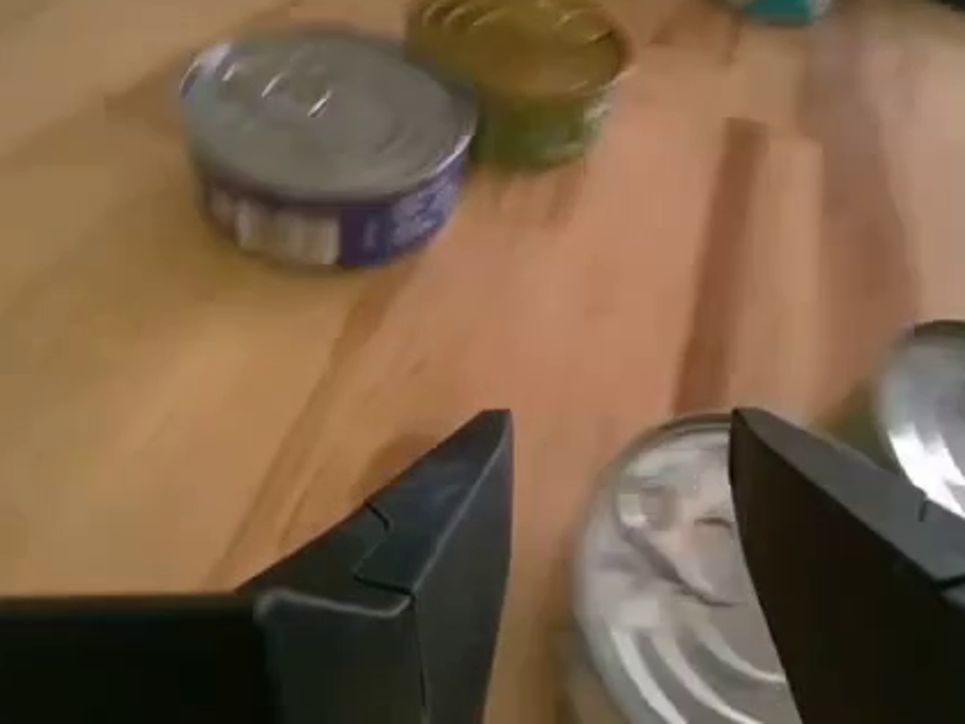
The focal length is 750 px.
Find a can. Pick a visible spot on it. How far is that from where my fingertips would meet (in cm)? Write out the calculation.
Where the fingertips would meet: pixel (634, 439), depth ≈ 10.9 cm
Can: pixel (329, 127), depth ≈ 22.4 cm
Ahead = object depth - fingertip depth = 22.4 - 10.9 = 11.5 cm
Right of the fingertips ≈ -8.0 cm
Down from the fingertips ≈ -7.4 cm
Total distance = sqrt(ahead^2 + right^2 + down^2) = sqrt(11.5^2 + (-8.0)^2 + (-7.4)^2) = 15.8 cm
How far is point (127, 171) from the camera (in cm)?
23.6
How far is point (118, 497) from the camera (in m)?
0.171
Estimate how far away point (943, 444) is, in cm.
19.4
